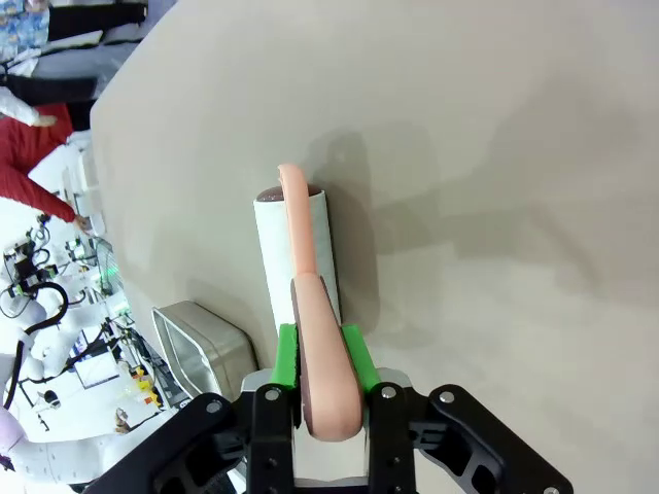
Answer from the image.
est. distance the surface at (40,75) to the surface at (243,256):
1.57 meters
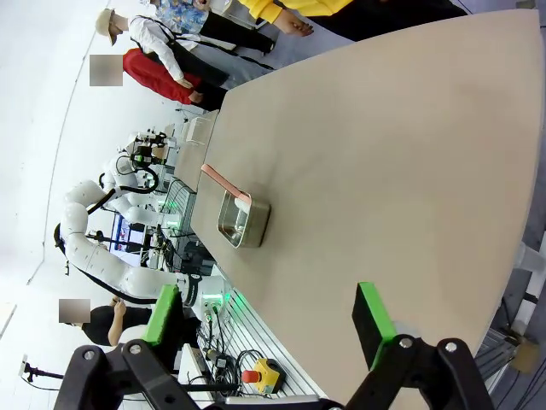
est. distance the surface at (47,49) to the surface at (252,271):
4.84 meters
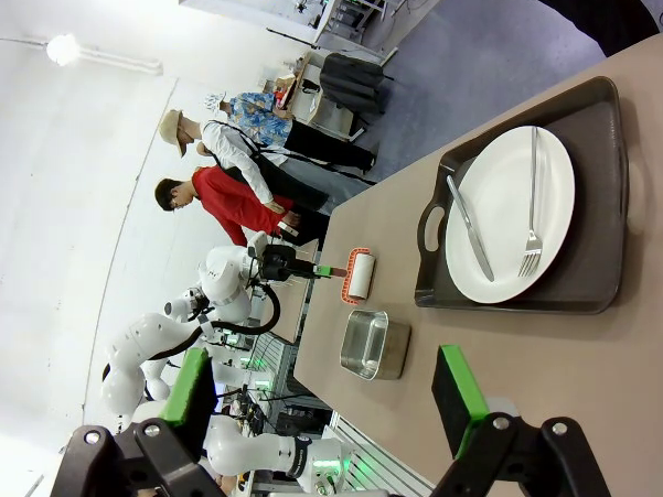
est. distance the surface at (286,255) to the surface at (412,445):
0.55 meters
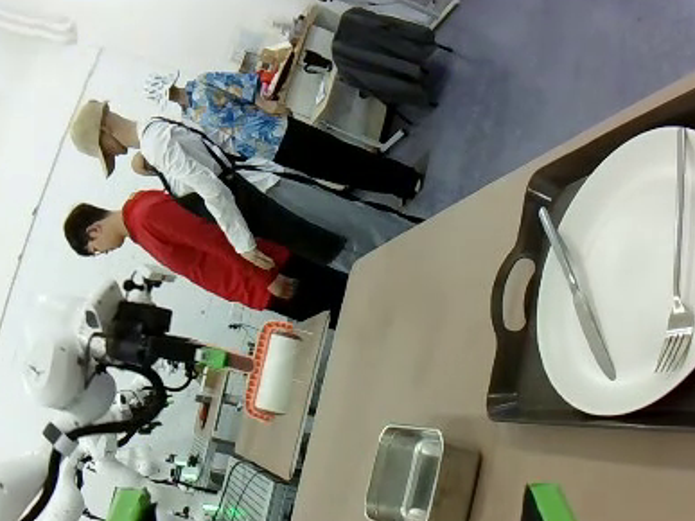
est. distance the surface at (570,167) to the surface at (525,123):
2.22 meters
